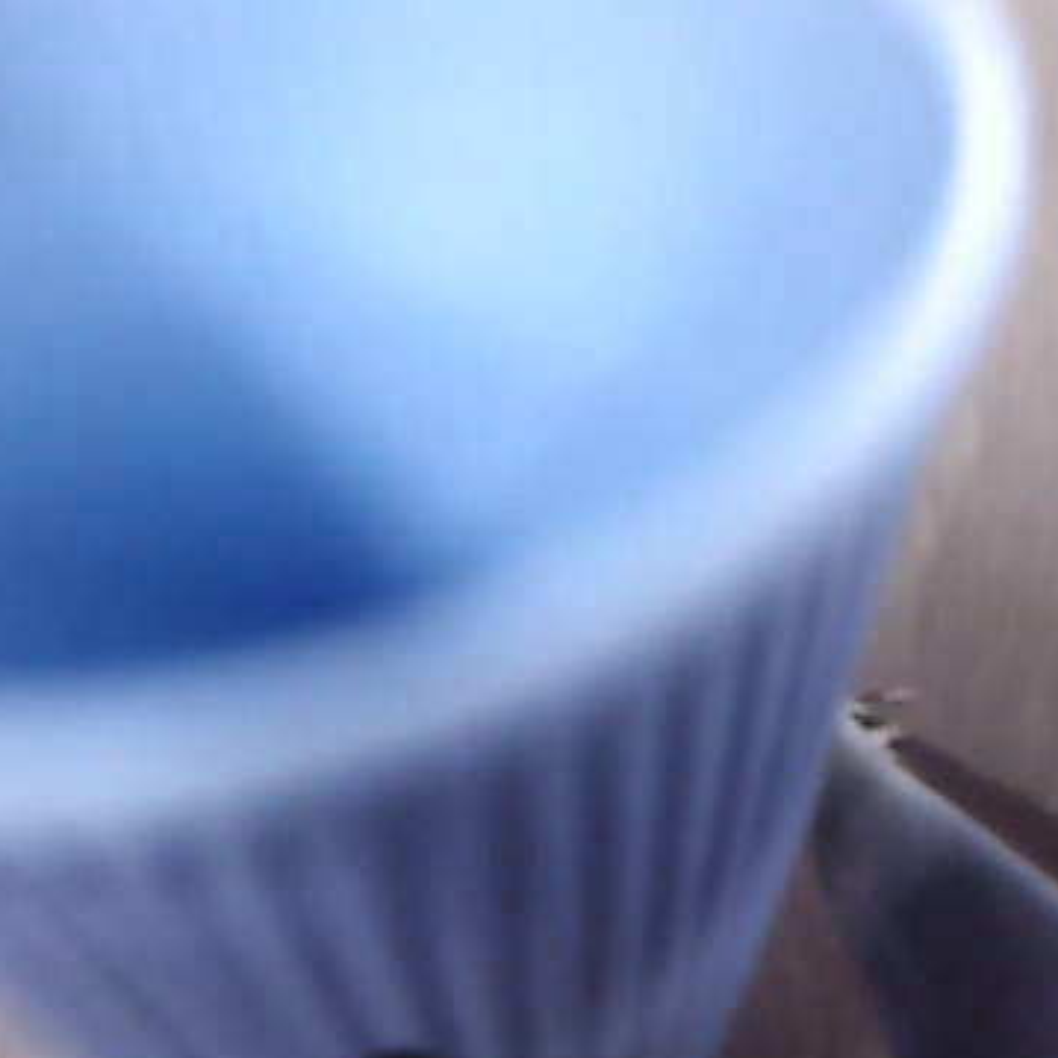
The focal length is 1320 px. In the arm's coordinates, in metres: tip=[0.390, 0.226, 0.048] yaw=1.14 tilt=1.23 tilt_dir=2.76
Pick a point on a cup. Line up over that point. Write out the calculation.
Cup: pixel (305, 437)
Going straight down, the gripper lands at: (417, 910)
Gap right in the picture ≈ -0.006 m
Gap up in the picture ≈ 0.019 m
Picture right, in the arm's axes = (cos(yaw), sin(yaw)) = (cos(1.14), sin(1.14)) = (0.418, 0.909)
Picture up, in the arm's axes = (-sin(yaw), cos(yaw)) = (-0.909, 0.418)
Move = gap right × picture right + gap up × picture up = -0.006 × (0.418, 0.909) + 0.019 × (-0.909, 0.418) = (-0.020, 0.002) m
Target = tip + move = (0.390, 0.226) + (-0.020, 0.002) = (0.370, 0.228) m
Distance to move = √((-0.020)² + 0.002²) = 0.02010 m
Lined up before the move (within 0.02 m)? 0.02010 ≥ 0.02, so no
